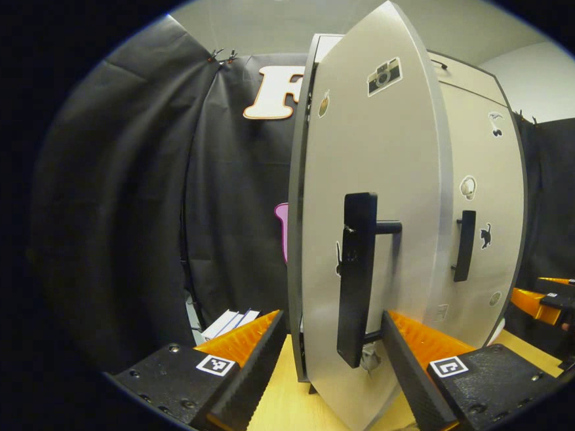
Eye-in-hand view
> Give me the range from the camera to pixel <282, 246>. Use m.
0.683 m
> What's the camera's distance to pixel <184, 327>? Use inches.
23.7 in
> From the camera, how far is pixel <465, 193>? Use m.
0.259 m
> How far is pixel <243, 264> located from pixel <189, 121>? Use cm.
58.8 cm
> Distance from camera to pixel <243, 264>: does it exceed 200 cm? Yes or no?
No
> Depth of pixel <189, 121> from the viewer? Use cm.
60.2 cm
